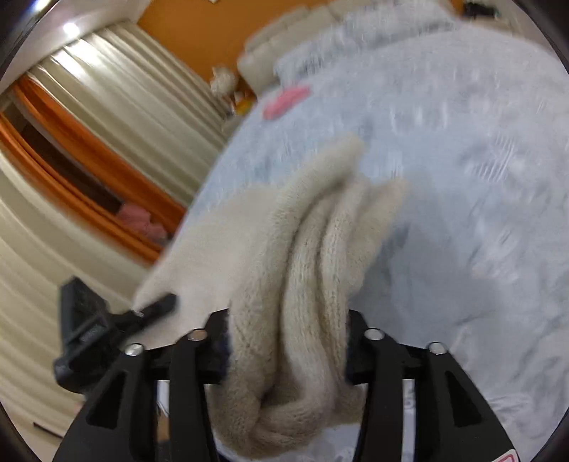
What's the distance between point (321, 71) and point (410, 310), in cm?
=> 122.7 cm
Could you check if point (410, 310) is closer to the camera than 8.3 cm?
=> no
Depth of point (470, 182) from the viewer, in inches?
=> 7.9 in
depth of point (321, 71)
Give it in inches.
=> 36.5 in
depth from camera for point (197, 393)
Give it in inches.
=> 1.9 in
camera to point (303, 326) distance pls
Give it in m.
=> 0.084 m
